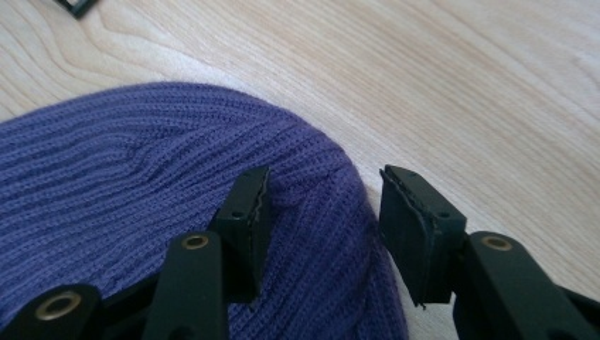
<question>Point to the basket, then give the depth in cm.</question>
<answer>I don't see the basket anywhere in the frame.</answer>
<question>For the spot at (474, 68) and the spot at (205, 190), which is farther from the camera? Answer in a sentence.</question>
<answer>Out of the spot at (474, 68) and the spot at (205, 190), the one further from the camera is the spot at (474, 68).</answer>
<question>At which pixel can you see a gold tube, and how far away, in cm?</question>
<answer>The camera can't see the gold tube from here.</answer>
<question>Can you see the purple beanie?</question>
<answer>Yes</answer>
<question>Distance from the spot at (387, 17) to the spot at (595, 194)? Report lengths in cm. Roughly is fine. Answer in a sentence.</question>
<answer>The spot at (595, 194) and the spot at (387, 17) are 11 cm apart.</answer>
